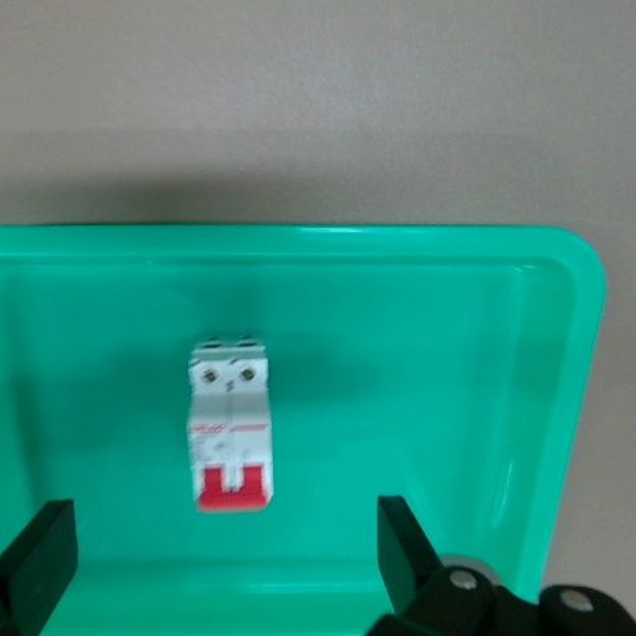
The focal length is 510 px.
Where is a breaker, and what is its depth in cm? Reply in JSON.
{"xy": [229, 425], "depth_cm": 23.1}
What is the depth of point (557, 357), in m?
0.26
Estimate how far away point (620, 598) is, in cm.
34.9
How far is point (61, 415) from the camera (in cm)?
29.5
